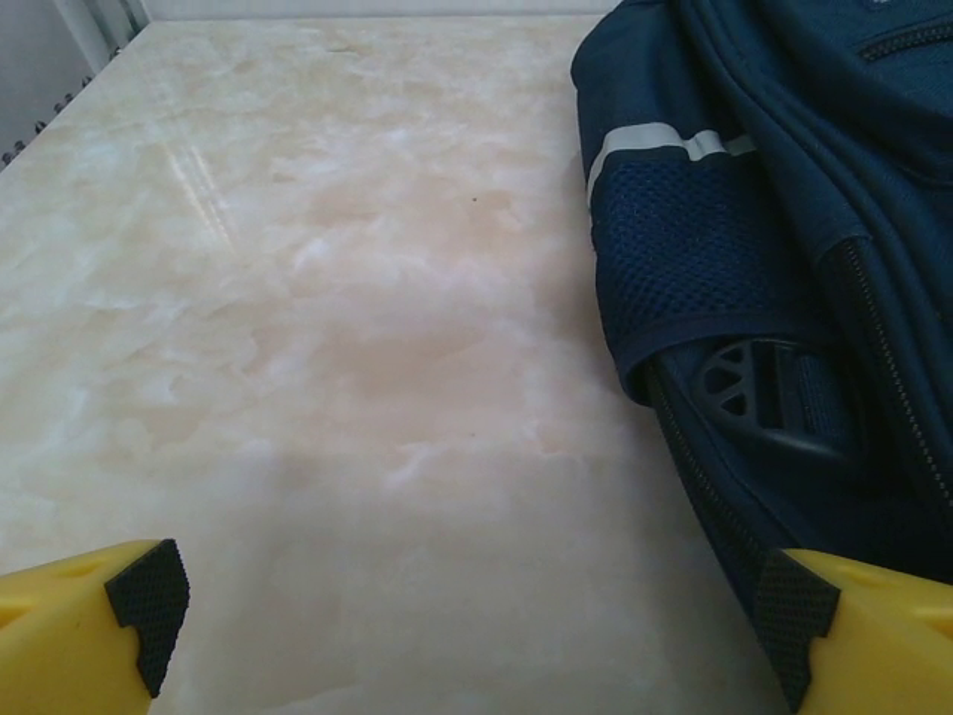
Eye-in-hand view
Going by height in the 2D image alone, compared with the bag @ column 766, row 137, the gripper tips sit lower.
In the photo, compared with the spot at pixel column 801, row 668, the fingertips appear higher.
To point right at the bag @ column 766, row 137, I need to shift 3.1 inches to the right and 2.3 inches up.
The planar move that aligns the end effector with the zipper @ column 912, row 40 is 4.4 inches to the right and 3.2 inches up.
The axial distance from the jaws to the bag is 3.8 inches.
